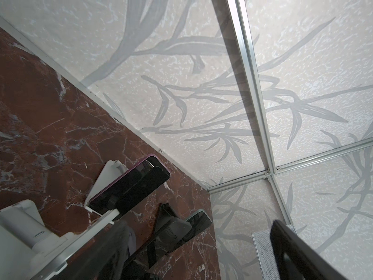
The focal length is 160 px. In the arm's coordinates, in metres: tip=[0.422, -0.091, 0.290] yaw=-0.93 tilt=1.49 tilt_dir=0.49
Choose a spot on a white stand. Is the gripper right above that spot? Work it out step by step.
White stand: pixel (12, 232)
Where the gripper would land: (55, 269)
Gap right in the image ≈ -0.015 m
Gap up in the image ≈ 0.042 m
Image right, in the arm's axes = (cos(yaw), sin(yaw)) = (cos(-0.93), sin(-0.93)) = (0.598, -0.802)
Image up, in the arm's axes = (-sin(yaw), cos(yaw)) = (0.802, 0.598)
Move = gap right * image right + gap up * image up = -0.015 * (0.598, -0.802) + 0.042 * (0.802, 0.598) = (0.025, 0.037) m
New position = tip + move = (0.422, -0.091) + (0.025, 0.037) = (0.447, -0.054) m
Distance to move = sqrt(0.025^2 + 0.037^2) = 0.045 m
Lined up (within 0.02 m)? 0.045 >= 0.02, so no
